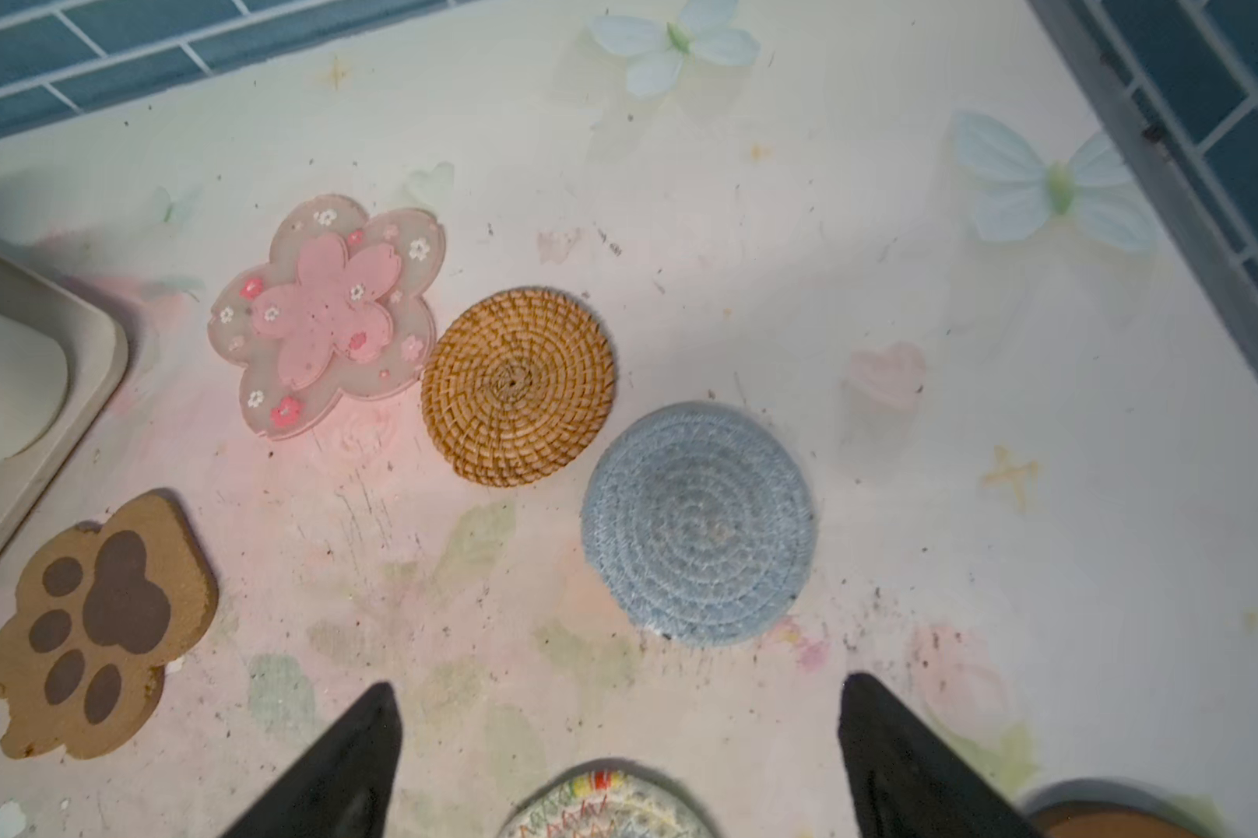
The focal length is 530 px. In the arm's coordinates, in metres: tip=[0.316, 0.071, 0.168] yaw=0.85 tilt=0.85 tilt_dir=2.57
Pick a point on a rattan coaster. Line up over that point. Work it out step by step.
Rattan coaster: pixel (516, 390)
Spot straight below the gripper: (666, 651)
Offset right in the picture ≈ -0.080 m
Offset up in the picture ≈ 0.123 m
Picture right, in the arm's axes = (cos(yaw), sin(yaw)) = (cos(0.85), sin(0.85)) = (0.660, 0.751)
Picture up, in the arm's axes = (-sin(yaw), cos(yaw)) = (-0.751, 0.660)
Move = offset right · picture right + offset up · picture up = -0.080 · (0.660, 0.751) + 0.123 · (-0.751, 0.660) = (-0.145, 0.021) m
Goal = tip + move = (0.316, 0.071) + (-0.145, 0.021) = (0.171, 0.092) m
Distance to move = √((-0.145)² + 0.021²) = 0.147 m
Lined up before moving (within 0.02 m)? 0.147 ≥ 0.02, so no
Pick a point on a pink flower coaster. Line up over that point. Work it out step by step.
Pink flower coaster: pixel (324, 322)
Spot straight below the gripper: (666, 651)
Offset right in the picture ≈ -0.211 m
Offset up in the picture ≈ 0.174 m
Picture right, in the arm's axes = (cos(yaw), sin(yaw)) = (cos(0.85), sin(0.85)) = (0.660, 0.751)
Picture up, in the arm's axes = (-sin(yaw), cos(yaw)) = (-0.751, 0.660)
Move = offset right · picture right + offset up · picture up = -0.211 · (0.660, 0.751) + 0.174 · (-0.751, 0.660) = (-0.270, -0.044) m
Goal = tip + move = (0.316, 0.071) + (-0.270, -0.044) = (0.046, 0.027) m
Distance to move = √((-0.270)² + (-0.044)²) = 0.274 m
Lined up before moving (within 0.02 m)? 0.274 ≥ 0.02, so no
